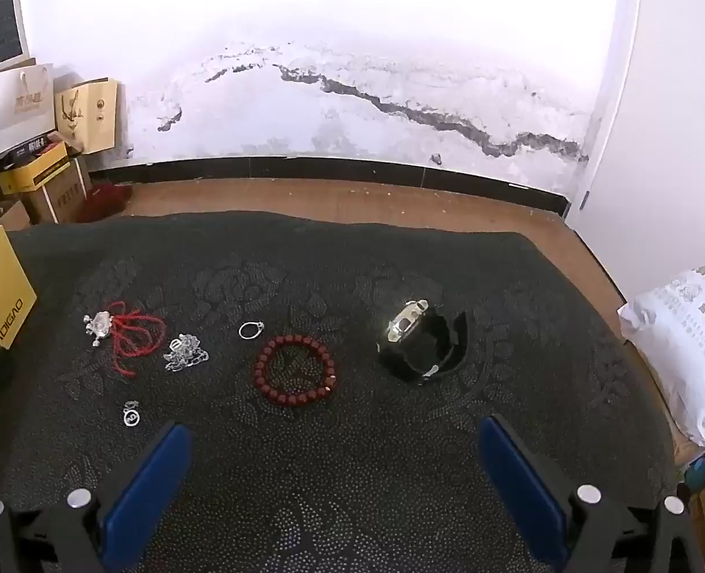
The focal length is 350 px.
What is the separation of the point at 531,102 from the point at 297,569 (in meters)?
1.76

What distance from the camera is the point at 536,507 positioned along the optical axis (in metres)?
0.07

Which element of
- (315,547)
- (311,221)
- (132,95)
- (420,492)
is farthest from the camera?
(132,95)

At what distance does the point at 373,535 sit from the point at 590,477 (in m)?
0.19

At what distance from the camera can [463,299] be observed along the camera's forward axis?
1.176 feet

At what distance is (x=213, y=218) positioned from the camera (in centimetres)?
43.4

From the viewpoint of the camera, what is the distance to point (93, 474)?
6.91 inches

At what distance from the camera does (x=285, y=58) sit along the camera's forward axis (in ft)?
3.98

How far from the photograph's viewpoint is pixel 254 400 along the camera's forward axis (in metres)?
0.25

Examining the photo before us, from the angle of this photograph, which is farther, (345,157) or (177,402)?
(345,157)

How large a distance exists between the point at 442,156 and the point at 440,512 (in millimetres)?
1556

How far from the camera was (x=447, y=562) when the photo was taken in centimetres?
16.7

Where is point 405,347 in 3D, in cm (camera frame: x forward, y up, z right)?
(25.9, -4.5, 4.0)

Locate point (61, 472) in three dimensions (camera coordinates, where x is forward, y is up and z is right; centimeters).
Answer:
(16.8, -13.3, -21.9)

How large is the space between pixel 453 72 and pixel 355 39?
0.42 m

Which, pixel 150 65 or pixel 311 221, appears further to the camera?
pixel 150 65

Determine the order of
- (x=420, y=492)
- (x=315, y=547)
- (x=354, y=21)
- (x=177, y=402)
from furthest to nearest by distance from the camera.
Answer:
(x=354, y=21) → (x=177, y=402) → (x=420, y=492) → (x=315, y=547)

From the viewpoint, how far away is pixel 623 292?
119.6 cm

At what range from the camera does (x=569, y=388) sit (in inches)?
11.09

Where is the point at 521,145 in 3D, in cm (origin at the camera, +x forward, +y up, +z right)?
(145.2, 68.7, 80.2)

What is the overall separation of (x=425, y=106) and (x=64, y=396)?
1.55 m

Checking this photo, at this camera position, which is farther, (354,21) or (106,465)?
(354,21)

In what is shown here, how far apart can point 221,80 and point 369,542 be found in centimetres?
159.9
